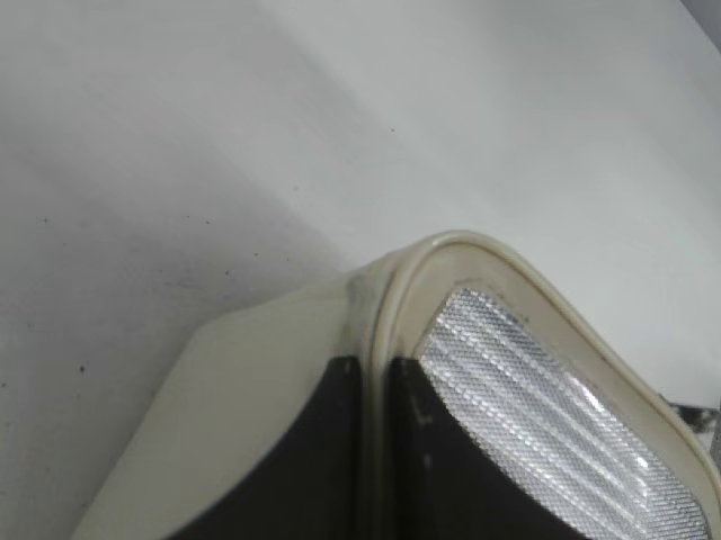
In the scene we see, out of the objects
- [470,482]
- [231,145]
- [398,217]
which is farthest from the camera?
[398,217]

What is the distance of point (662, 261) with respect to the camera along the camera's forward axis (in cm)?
41.7

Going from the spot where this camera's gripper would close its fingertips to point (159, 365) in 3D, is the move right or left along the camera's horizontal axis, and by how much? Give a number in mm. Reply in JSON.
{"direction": "left", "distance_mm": 83}

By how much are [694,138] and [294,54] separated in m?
0.376

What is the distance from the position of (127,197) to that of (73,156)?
0.025 metres

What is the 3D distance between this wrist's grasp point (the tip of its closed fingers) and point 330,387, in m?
0.021

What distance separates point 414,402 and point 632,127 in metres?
0.416

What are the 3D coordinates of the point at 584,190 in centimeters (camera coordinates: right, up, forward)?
(15.6, 4.3, 38.9)

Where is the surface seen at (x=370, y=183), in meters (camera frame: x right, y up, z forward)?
(0.005, 0.036, 0.297)

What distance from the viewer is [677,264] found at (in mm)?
425

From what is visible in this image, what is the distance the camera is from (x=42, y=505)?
0.635ft

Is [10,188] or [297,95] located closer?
[10,188]

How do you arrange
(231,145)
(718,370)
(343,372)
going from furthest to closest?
(718,370) > (231,145) > (343,372)

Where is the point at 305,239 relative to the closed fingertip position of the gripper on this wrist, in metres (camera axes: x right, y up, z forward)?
(-0.029, 0.038, 0.149)

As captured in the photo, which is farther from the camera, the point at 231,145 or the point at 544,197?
the point at 544,197

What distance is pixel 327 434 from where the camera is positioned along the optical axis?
0.086 metres

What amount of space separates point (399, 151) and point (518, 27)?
15.8cm

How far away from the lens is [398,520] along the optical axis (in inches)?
3.71

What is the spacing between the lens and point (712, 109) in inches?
20.19

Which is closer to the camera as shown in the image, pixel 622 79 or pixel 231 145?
pixel 231 145

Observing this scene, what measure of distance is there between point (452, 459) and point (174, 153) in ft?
0.674

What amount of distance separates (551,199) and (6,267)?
307 mm

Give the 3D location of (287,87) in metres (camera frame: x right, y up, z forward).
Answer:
(-0.037, 0.084, 0.284)

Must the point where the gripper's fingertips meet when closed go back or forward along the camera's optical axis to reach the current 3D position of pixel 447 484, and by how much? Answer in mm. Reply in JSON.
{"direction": "back", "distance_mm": 47}

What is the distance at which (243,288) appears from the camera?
0.248 metres

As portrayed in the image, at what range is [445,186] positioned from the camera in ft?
1.063

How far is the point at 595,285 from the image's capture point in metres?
0.372
